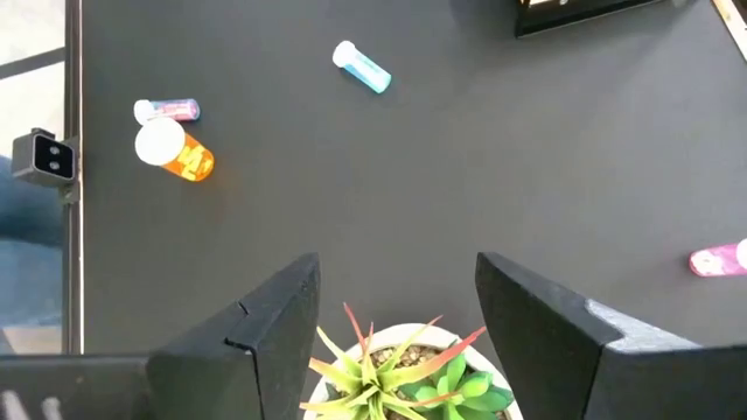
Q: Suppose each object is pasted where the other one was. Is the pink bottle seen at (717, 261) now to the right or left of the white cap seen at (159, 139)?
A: left
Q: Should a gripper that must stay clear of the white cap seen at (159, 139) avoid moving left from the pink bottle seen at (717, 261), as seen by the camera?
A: yes
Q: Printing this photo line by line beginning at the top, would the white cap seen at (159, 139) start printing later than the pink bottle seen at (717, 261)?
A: no
